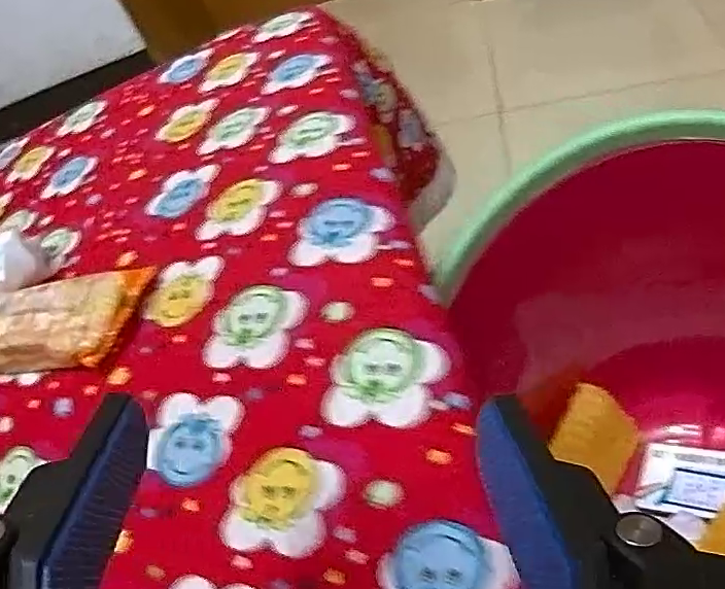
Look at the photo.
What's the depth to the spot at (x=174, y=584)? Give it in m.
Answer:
0.18 m
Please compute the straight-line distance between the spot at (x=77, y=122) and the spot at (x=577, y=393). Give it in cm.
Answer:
39 cm
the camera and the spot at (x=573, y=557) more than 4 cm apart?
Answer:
yes
